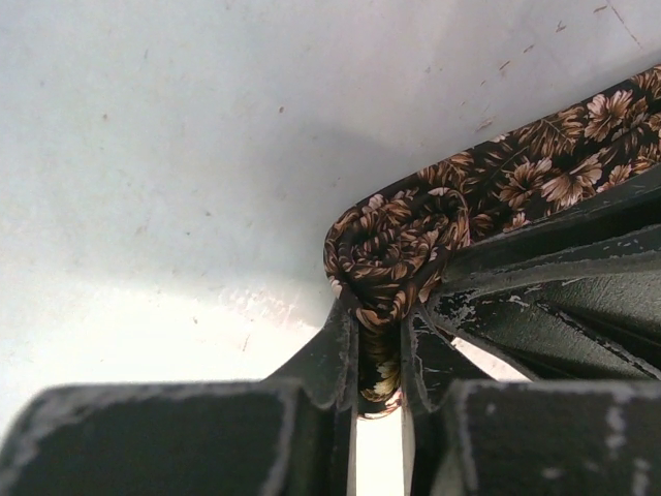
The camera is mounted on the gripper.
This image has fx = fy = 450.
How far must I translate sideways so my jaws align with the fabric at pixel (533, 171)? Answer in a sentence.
The left/right displacement of the fabric relative to the tool tip is 2.3 inches right.
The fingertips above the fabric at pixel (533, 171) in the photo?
No.
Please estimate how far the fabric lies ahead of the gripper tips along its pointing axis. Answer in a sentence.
Only counting the approach direction, the fabric is forward of the fingertip plane by 2.0 inches.
